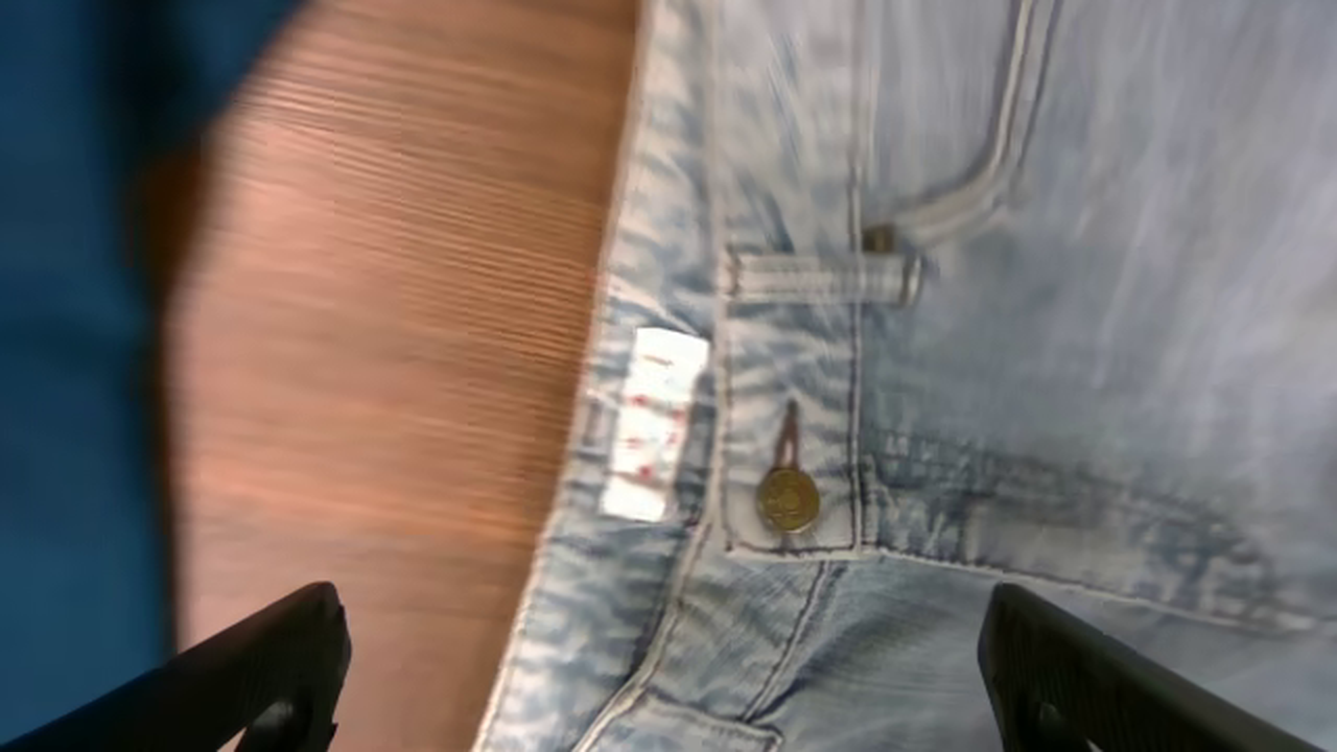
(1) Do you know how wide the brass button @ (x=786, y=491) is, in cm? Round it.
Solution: 2 cm
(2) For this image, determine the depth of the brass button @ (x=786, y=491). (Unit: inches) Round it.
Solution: 8 in from the camera.
